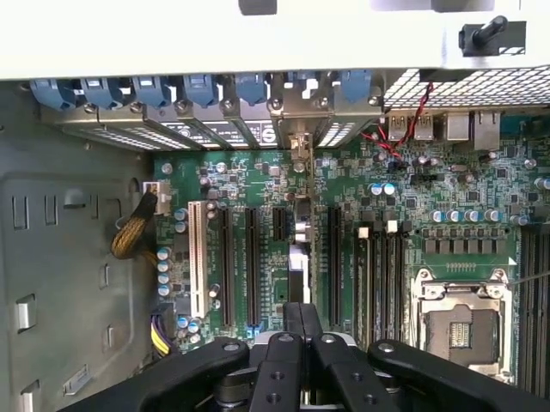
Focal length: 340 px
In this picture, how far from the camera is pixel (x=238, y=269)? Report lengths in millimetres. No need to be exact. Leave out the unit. 257
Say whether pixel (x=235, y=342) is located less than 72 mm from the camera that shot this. No
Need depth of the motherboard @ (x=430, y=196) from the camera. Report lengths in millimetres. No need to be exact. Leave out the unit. 250
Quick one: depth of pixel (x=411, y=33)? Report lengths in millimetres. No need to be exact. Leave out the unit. 100
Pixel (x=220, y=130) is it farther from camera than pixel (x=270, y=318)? No
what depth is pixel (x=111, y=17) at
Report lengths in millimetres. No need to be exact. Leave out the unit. 103
